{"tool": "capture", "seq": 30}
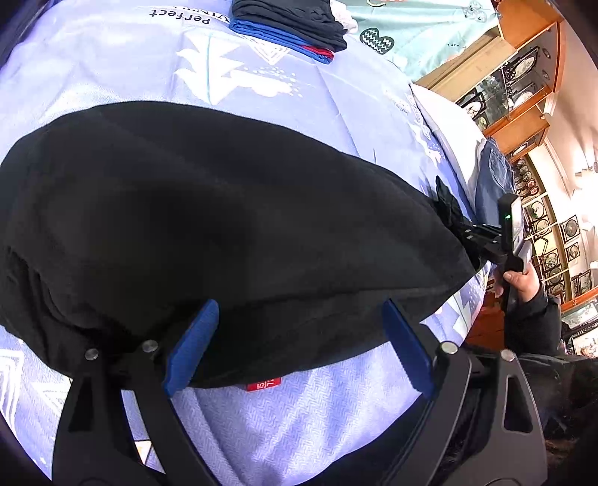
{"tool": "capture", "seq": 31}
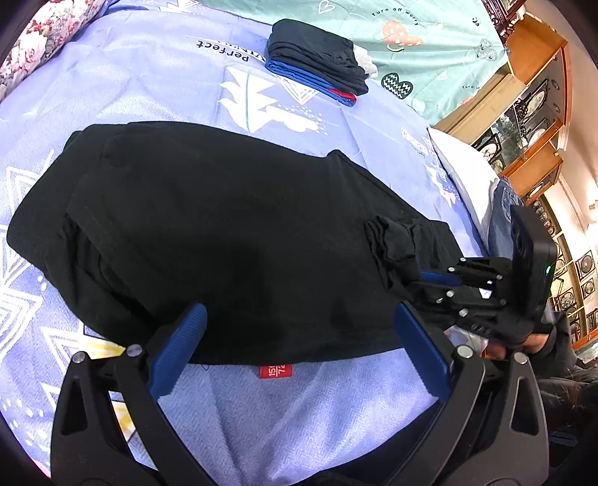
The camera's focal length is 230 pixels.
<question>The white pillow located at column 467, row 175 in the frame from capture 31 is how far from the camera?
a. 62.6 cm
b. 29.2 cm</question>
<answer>a</answer>
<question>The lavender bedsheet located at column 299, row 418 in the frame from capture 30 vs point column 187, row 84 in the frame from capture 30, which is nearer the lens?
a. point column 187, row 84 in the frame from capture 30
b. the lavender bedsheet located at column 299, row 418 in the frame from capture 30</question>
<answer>b</answer>
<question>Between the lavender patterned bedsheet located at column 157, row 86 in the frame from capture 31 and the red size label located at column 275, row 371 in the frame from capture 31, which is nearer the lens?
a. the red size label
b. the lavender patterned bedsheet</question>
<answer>a</answer>
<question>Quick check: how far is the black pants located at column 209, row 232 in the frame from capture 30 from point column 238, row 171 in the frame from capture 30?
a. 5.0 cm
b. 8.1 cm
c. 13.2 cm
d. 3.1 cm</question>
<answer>a</answer>
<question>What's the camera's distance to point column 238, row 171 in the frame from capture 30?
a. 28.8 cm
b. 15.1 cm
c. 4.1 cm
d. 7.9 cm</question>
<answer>b</answer>
